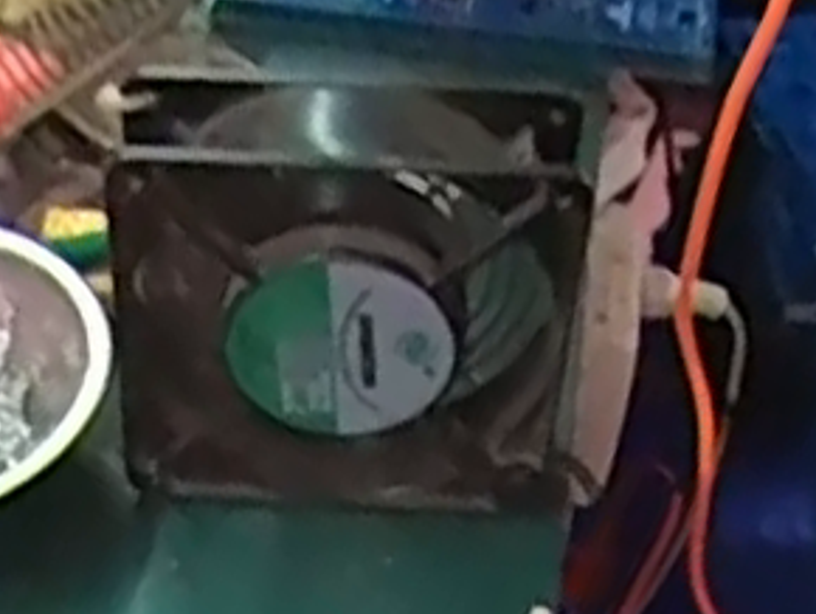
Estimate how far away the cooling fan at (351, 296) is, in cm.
48.0
